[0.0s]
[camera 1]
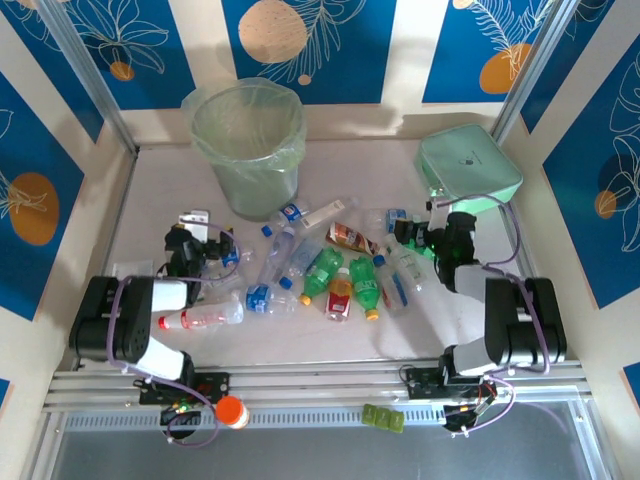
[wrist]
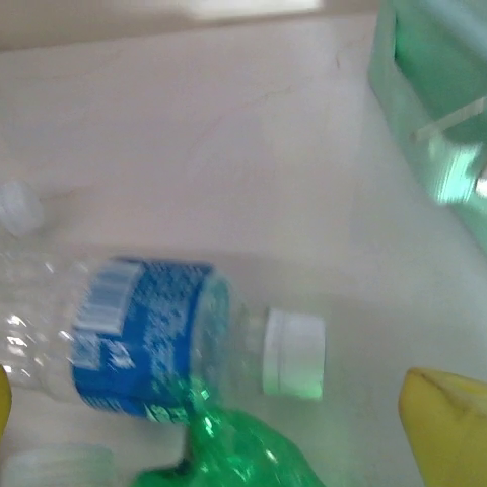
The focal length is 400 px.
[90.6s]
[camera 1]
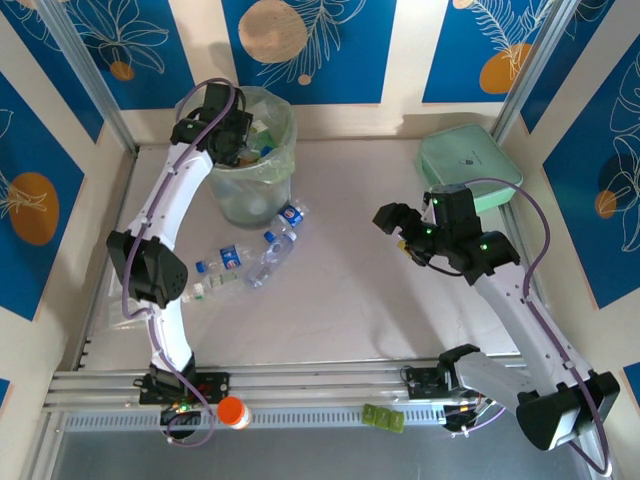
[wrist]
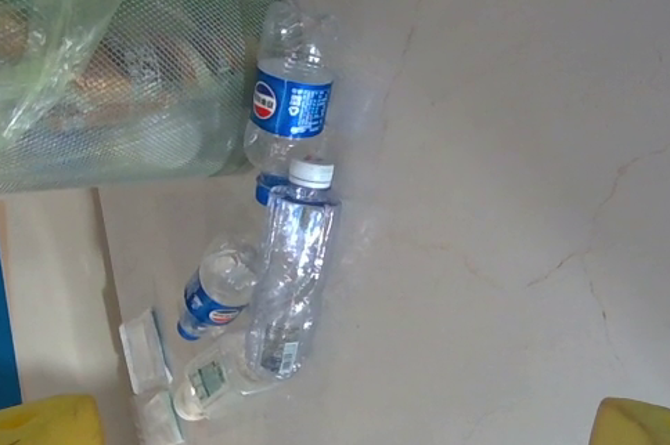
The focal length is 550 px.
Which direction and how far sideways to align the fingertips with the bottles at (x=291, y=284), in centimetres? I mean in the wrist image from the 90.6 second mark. I'd say 4.0 cm to the left.
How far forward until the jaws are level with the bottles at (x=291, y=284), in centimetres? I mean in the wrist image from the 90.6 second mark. The bottles at (x=291, y=284): 28.1 cm.
